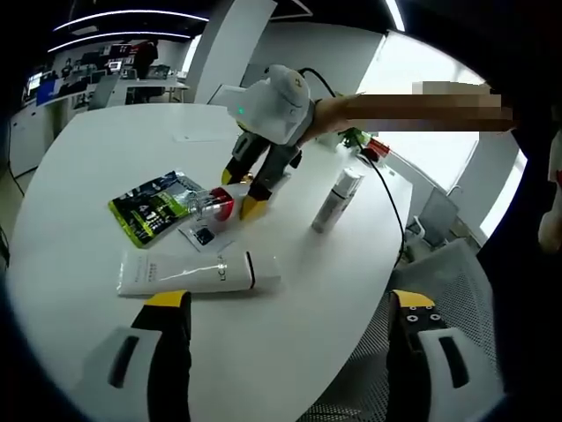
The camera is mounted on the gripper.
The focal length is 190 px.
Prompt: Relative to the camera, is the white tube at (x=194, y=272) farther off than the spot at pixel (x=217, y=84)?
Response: No.

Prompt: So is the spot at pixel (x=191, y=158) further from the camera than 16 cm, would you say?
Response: Yes.

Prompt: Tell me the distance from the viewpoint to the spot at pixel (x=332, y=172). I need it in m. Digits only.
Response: 0.66

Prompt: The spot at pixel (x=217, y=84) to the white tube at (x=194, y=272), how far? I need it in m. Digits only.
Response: 3.02

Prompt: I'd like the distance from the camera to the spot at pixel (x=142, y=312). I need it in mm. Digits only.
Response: 64

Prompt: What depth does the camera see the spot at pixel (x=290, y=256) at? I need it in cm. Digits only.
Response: 27

